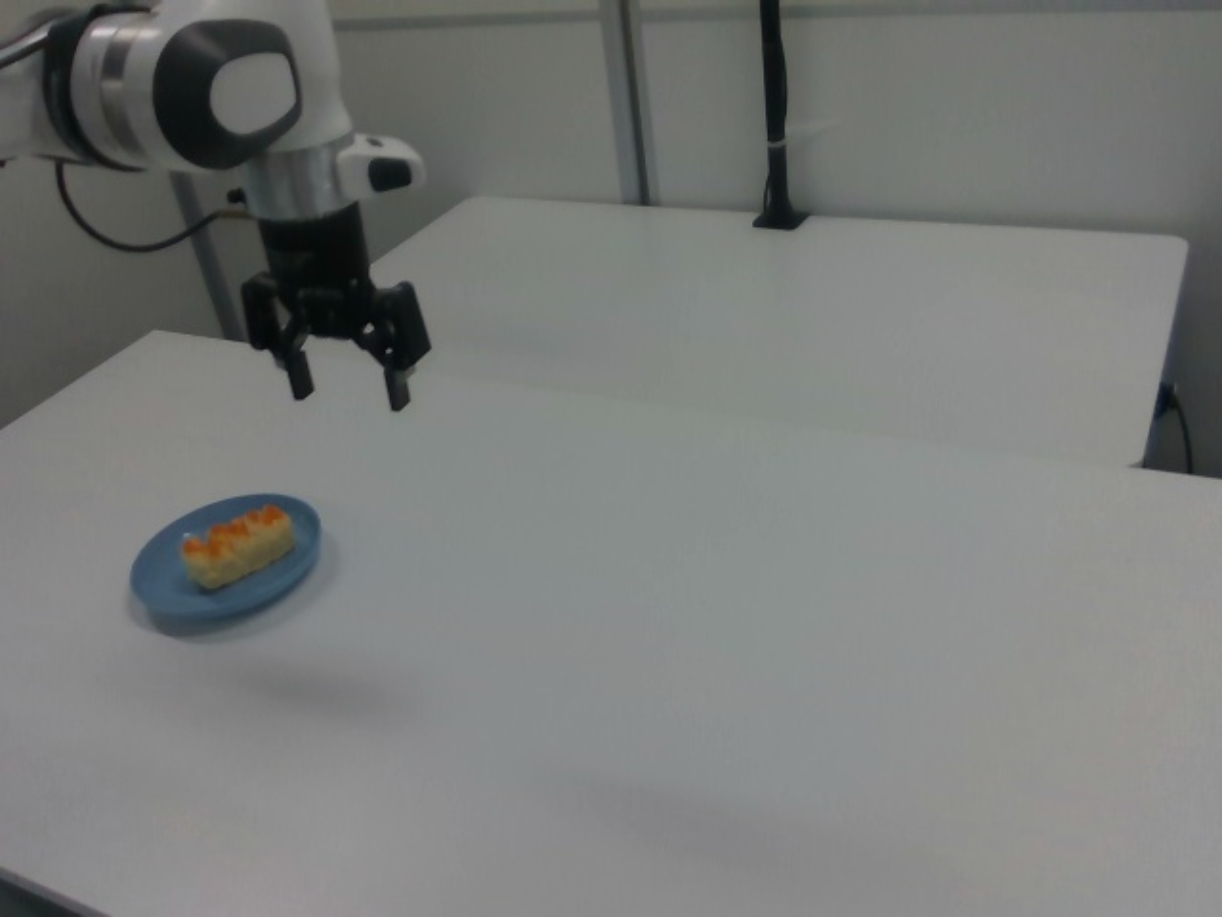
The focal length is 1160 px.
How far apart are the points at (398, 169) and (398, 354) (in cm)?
14.1
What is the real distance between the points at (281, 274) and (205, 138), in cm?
15.8
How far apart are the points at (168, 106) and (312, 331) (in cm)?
24.5
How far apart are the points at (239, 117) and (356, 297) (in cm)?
18.4
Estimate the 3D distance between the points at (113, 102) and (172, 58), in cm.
5.0
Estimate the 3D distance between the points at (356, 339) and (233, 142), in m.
0.202
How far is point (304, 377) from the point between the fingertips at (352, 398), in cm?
4.6
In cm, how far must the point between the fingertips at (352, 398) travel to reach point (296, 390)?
4.6
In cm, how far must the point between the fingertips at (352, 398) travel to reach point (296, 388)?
4.7
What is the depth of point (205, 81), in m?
0.701
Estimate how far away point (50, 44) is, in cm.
73.3
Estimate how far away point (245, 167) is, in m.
0.815
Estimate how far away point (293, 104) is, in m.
0.761
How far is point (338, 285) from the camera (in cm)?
88.0
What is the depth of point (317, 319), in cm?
90.5
